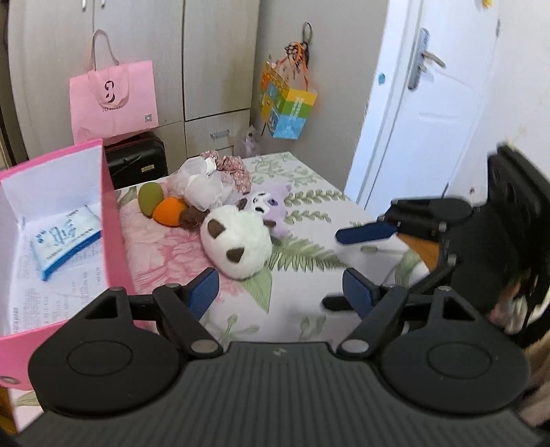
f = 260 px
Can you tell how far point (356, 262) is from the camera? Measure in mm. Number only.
329
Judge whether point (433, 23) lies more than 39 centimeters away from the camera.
Yes
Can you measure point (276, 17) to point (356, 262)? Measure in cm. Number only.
104.2
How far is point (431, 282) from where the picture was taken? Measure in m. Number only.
0.147
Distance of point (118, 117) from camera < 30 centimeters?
No
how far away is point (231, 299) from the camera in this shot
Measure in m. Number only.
0.267
